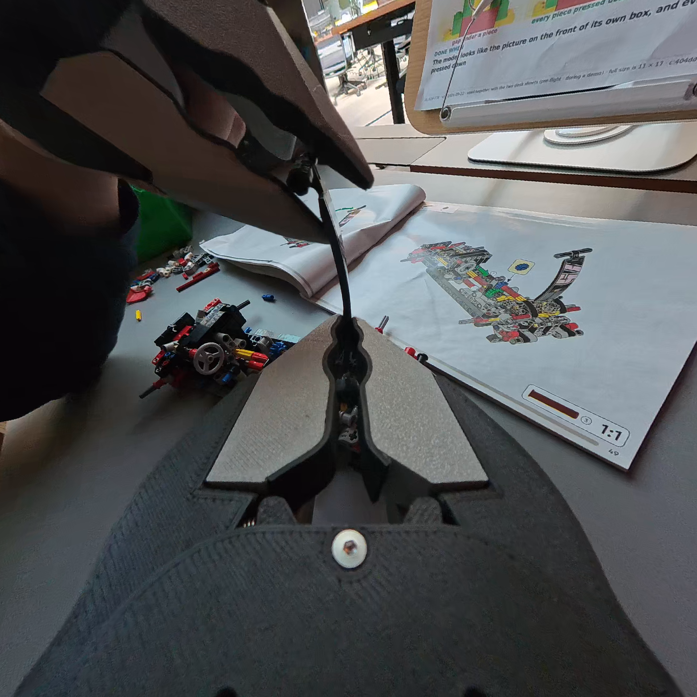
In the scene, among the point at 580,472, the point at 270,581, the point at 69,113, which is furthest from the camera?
the point at 580,472

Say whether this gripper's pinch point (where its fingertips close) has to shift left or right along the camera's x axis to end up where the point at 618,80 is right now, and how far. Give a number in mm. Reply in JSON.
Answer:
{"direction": "right", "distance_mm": 206}

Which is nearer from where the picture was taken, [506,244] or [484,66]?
[506,244]

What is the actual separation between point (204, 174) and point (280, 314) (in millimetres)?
199

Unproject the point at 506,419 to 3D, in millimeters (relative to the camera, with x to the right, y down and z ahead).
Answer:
(90, 41, 167)

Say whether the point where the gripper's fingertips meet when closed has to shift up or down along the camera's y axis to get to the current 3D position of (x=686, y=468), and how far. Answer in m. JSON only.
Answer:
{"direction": "down", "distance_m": 0.068}

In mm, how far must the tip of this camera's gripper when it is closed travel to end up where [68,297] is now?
214

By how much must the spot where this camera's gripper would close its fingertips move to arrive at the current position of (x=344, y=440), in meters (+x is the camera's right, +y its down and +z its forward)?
(-0.002, 0.066, 0.013)

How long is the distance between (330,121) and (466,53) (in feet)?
1.013

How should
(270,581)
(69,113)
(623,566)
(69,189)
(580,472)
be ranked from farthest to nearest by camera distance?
(69,189), (580,472), (623,566), (69,113), (270,581)

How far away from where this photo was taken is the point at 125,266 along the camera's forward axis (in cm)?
22.7

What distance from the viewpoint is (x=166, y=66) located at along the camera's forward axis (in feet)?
0.356

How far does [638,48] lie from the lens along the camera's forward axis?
21.3 centimetres

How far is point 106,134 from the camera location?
9.6cm

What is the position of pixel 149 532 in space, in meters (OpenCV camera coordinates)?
(-0.038, 0.035, 0.055)

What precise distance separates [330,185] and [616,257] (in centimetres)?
41.2

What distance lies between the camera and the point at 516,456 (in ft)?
0.230

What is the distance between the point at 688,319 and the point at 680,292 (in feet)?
0.072

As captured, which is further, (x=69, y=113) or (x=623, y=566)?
(x=623, y=566)

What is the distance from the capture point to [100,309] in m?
0.237

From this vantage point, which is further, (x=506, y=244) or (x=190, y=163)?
(x=506, y=244)

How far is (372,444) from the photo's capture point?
0.073 meters

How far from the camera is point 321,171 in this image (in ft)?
1.790

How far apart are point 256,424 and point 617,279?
0.251m

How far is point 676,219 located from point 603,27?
0.515ft

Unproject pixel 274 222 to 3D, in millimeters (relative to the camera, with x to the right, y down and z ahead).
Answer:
(-28, -47, 110)

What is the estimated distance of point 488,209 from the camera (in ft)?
0.979
